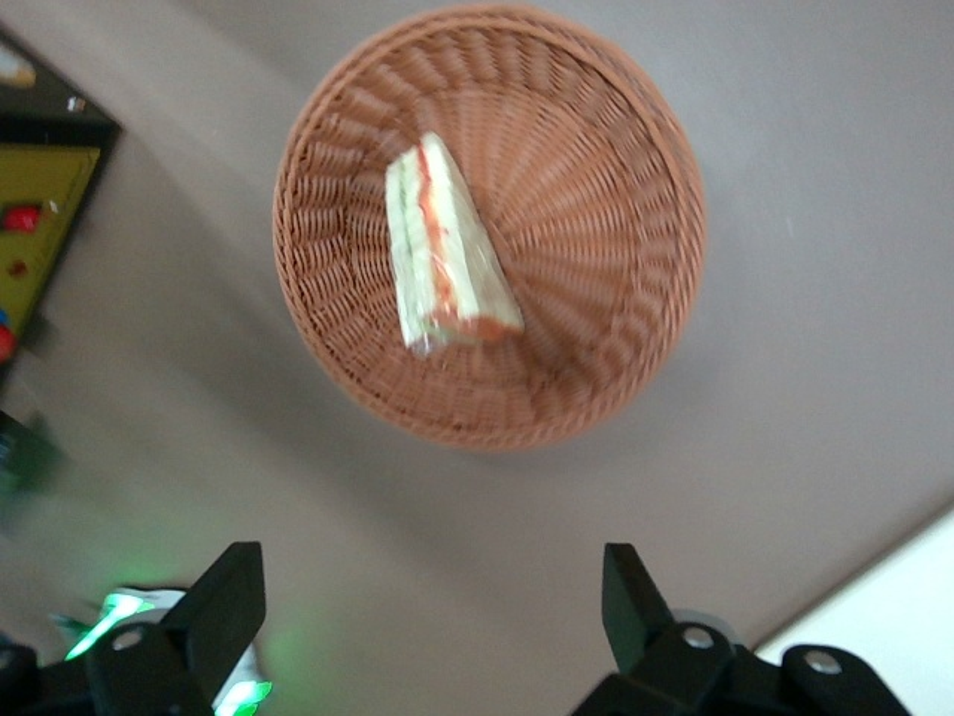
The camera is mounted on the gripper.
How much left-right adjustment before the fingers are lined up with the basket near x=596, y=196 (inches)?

3.7 to the right

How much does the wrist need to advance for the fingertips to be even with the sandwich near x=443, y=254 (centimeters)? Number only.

20.0

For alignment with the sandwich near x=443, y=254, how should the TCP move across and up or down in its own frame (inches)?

0.4 to the left, 3.4 up

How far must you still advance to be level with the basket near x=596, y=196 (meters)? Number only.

0.262

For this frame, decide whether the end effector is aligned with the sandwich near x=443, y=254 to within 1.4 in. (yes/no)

No.

